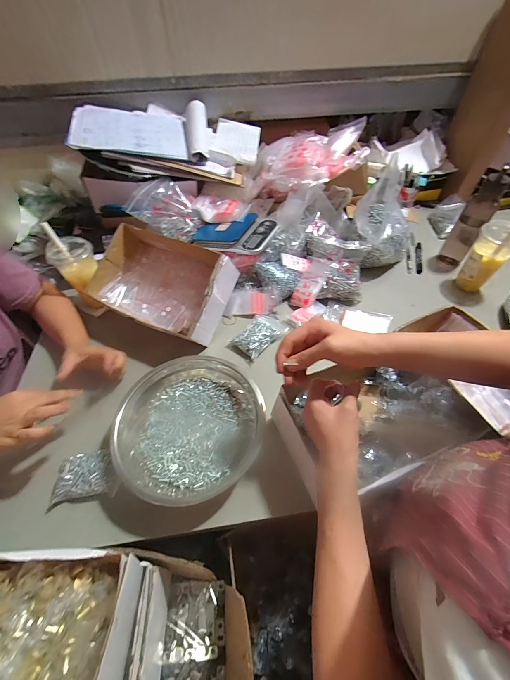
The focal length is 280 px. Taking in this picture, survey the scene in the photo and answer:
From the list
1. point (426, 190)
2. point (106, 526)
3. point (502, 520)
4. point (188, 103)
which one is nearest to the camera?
point (502, 520)

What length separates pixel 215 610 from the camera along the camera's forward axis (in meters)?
0.487

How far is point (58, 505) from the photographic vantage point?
45.6cm

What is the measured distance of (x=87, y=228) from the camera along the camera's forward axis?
0.811 meters

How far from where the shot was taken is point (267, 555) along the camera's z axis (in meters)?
0.626

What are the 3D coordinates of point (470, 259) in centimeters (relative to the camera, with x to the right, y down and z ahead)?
(52.9, -19.9, 69.3)

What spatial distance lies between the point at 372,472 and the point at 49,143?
1170 millimetres

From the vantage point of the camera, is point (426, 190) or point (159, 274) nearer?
point (159, 274)

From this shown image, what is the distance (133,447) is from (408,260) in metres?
0.841

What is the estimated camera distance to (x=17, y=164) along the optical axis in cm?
83.3

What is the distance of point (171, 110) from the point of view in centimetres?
79.9

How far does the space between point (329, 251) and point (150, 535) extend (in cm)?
71.5

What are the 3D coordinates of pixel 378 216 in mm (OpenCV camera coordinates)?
(320, -319, 729)

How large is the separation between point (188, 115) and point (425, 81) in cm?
68.6

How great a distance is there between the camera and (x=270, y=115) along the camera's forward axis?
84.9 cm

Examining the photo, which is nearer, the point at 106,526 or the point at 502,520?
the point at 502,520

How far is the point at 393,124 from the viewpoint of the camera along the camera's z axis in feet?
3.627

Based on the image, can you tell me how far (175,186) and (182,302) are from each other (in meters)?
0.315

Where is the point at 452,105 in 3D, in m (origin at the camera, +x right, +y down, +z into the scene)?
(0.623, -0.742, 0.888)

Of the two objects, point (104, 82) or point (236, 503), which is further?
point (104, 82)

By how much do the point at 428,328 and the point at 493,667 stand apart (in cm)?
56.9

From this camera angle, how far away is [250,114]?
0.842 m

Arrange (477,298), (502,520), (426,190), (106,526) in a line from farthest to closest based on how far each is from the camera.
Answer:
1. (426,190)
2. (477,298)
3. (106,526)
4. (502,520)
